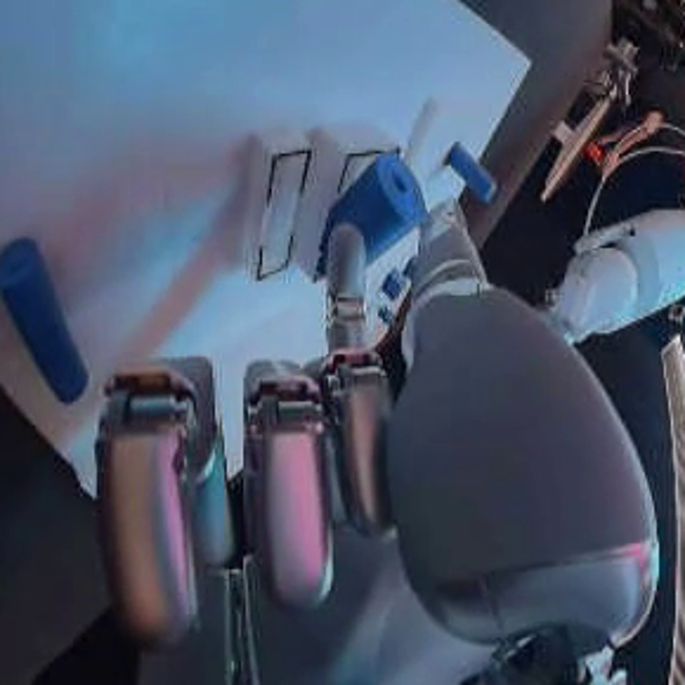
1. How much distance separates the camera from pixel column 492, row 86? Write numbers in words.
twenty-one centimetres
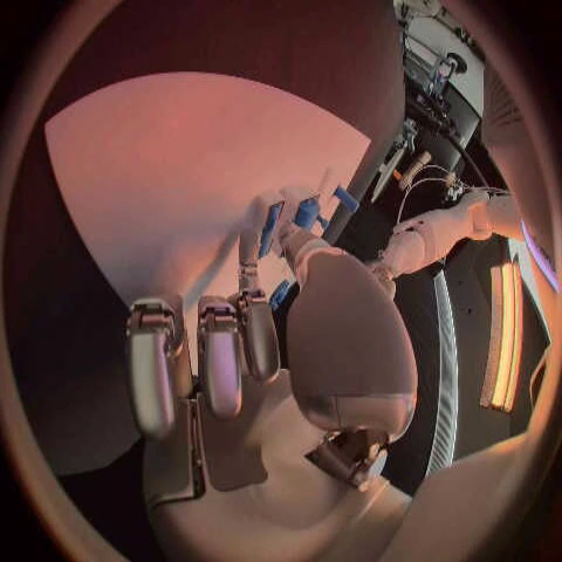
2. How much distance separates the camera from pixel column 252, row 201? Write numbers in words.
twelve centimetres
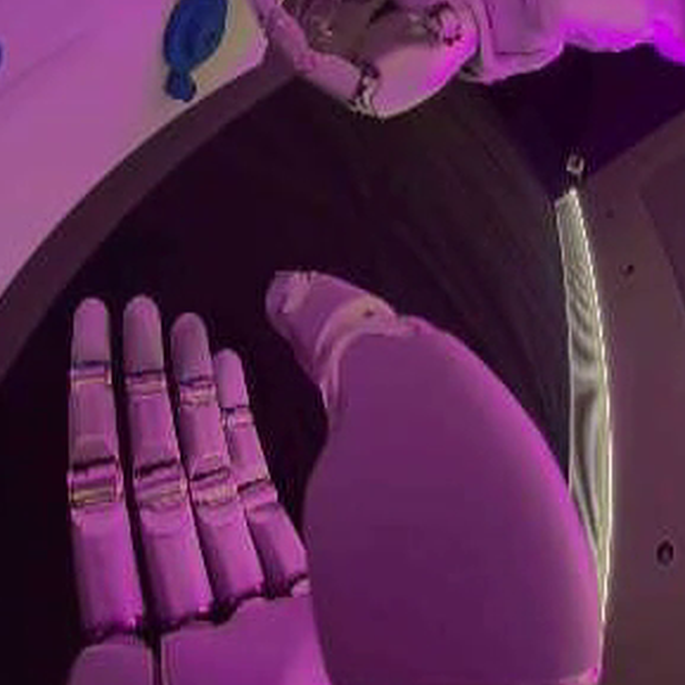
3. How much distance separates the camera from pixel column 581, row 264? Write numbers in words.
two hundred nine centimetres
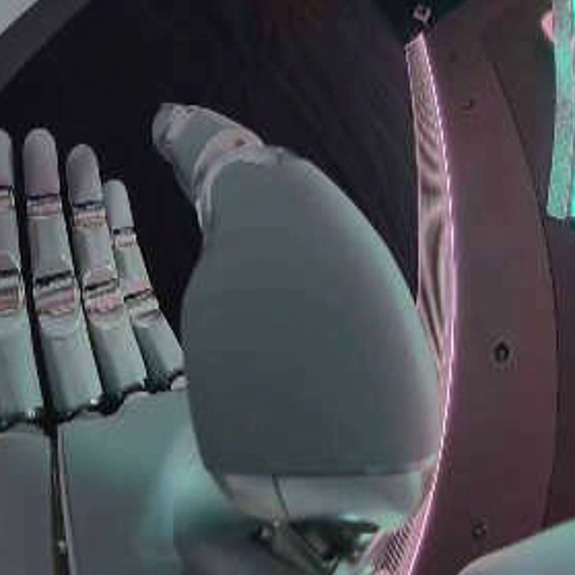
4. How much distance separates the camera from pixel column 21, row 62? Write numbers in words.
sixteen centimetres
